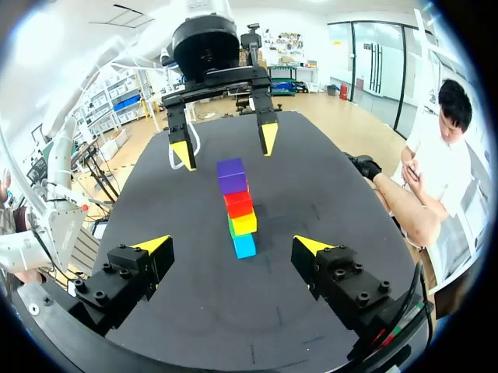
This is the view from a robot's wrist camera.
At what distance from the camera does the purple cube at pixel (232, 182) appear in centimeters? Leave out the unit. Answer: 18.2
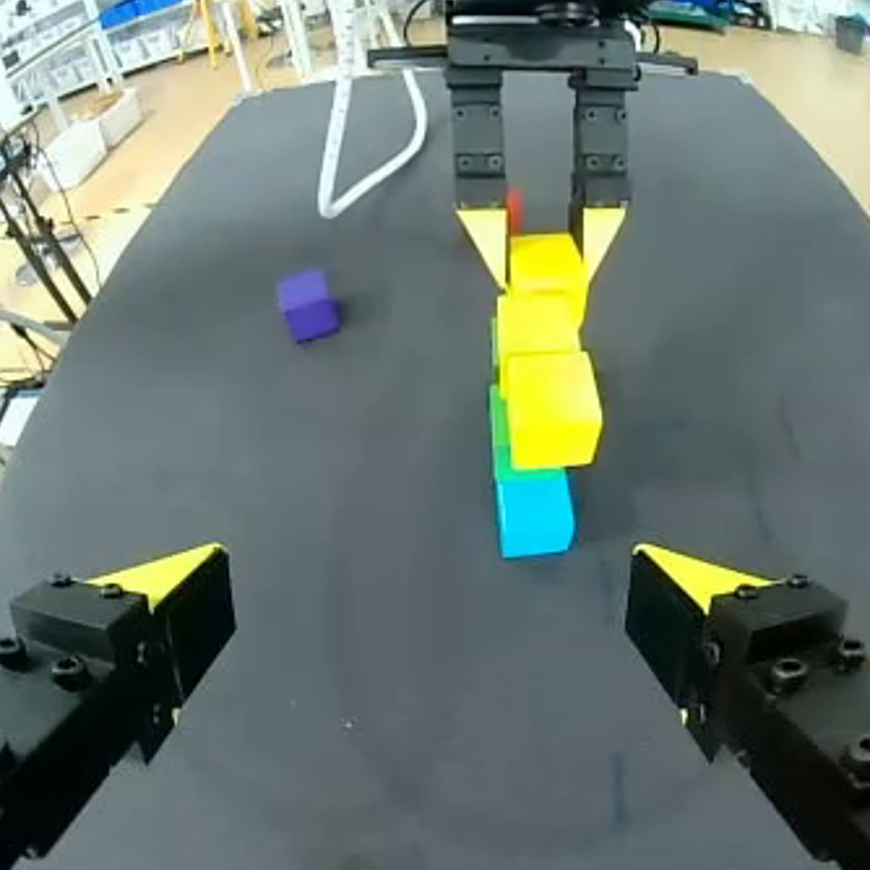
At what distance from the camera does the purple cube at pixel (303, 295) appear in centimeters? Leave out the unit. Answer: 32.2
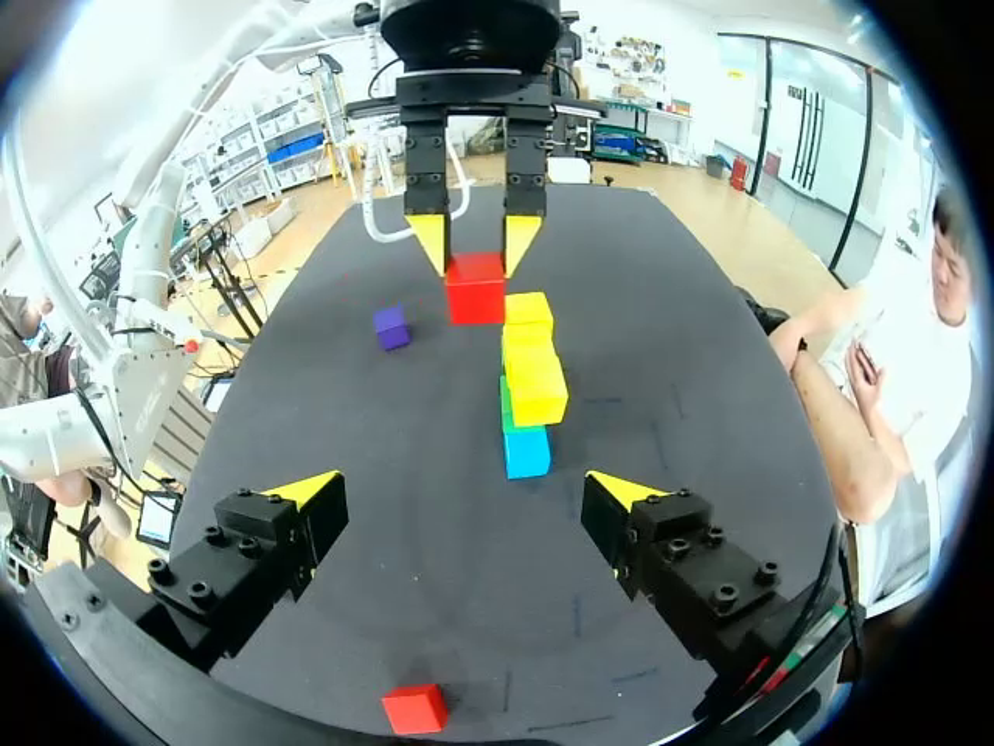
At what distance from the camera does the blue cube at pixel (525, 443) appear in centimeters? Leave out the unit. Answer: 22.1
